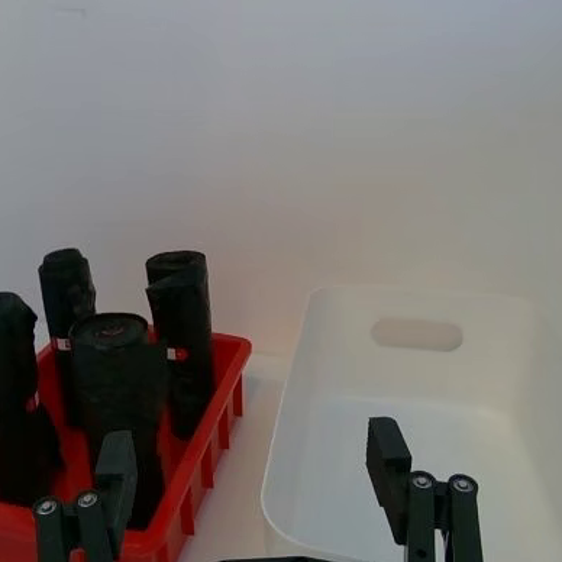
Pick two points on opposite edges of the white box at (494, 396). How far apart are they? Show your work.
Physical size ~ 19.8 cm
Edge pixels: (483, 545), (503, 296)
Size in pixels = sqrt((503 - 483)**2 + (545 - 296)**2) = 250 px
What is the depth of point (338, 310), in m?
0.516
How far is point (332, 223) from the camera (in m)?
0.552
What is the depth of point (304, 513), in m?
0.414
